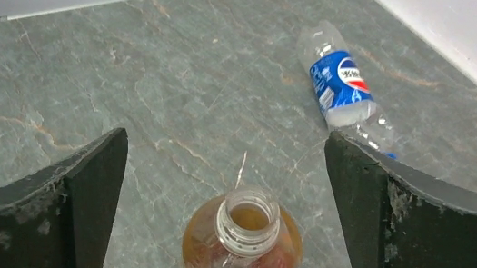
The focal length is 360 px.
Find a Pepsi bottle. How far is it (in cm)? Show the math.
Location: (351, 110)
Opposite edges: (320, 108), (365, 83)
Apparent size = sqrt((365 - 320)**2 + (108 - 83)**2) = 51 px
Real size ~ 6.1 cm
Distance from the camera = focal length * real size / apparent size = 360 * 6.1 / 51 = 43.1 cm
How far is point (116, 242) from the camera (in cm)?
32.7
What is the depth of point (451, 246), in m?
0.07
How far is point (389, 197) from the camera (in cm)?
9.3
